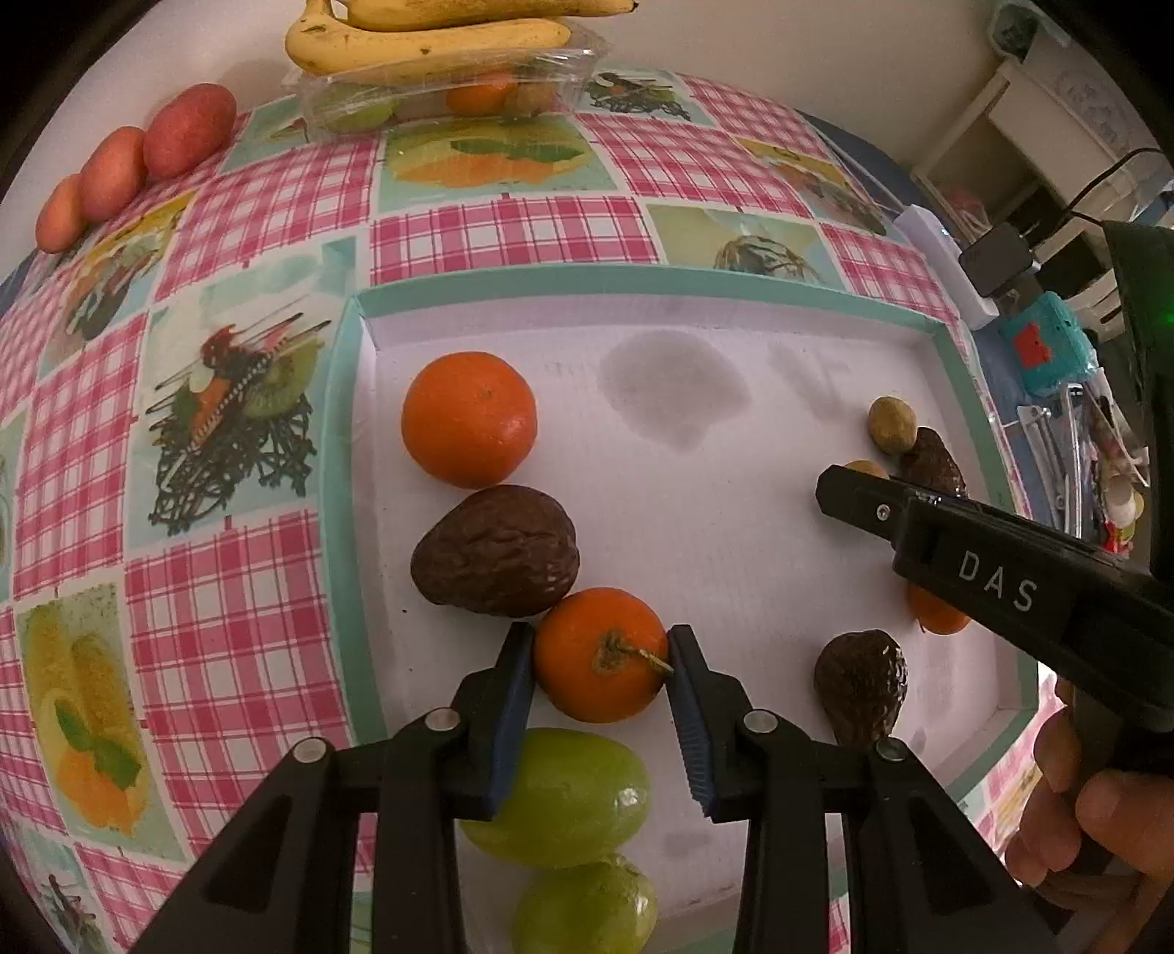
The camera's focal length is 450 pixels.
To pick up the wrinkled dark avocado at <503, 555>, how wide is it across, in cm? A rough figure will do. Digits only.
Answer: 4
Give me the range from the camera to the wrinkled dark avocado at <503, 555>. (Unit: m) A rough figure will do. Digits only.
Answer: 0.11
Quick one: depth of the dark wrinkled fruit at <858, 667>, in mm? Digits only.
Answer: 122
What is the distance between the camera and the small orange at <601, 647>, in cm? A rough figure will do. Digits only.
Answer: 10
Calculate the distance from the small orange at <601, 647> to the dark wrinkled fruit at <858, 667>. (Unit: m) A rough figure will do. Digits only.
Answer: 0.09
